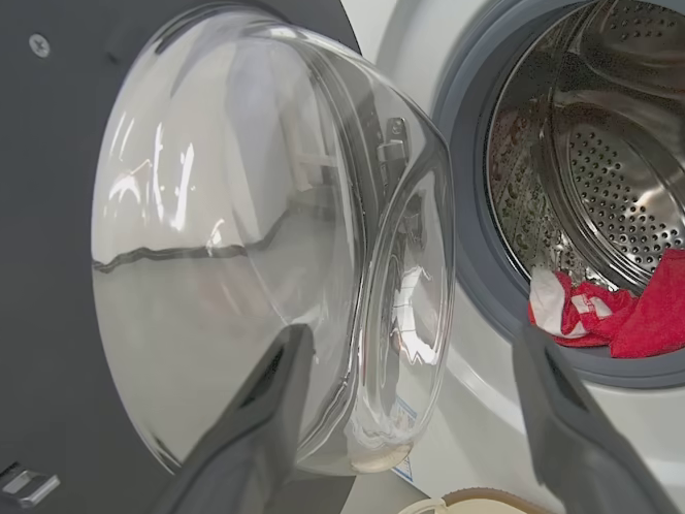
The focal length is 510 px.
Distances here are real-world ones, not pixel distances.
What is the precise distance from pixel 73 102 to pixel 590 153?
72.7 centimetres

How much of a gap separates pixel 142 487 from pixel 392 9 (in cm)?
42.8

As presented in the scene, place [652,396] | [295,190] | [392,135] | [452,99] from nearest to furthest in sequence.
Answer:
[295,190] < [392,135] < [652,396] < [452,99]

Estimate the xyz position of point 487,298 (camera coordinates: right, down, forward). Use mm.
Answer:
(147, 42, 504)

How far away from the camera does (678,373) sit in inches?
14.21

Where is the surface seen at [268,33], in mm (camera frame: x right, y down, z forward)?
(-39, -118, 282)

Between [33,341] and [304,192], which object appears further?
[304,192]

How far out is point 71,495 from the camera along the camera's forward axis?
0.189 metres

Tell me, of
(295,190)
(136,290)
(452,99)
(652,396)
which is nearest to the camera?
(136,290)

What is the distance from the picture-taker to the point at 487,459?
0.549m

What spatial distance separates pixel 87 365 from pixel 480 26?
38.1 centimetres

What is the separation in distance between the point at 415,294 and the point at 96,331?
190 mm

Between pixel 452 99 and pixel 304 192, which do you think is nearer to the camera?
pixel 304 192

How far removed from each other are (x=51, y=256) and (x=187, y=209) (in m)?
0.054

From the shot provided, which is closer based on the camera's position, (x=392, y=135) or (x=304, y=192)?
(x=304, y=192)

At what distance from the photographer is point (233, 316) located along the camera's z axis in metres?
0.234

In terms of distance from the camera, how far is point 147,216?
0.711 feet

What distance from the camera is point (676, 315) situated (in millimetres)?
393

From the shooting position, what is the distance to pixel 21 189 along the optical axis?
0.183 meters

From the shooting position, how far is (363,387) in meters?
0.268

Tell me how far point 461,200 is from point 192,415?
0.367 meters

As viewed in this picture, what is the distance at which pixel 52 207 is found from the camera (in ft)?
0.632

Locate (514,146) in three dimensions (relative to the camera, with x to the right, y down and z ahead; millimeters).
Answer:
(249, -162, 731)
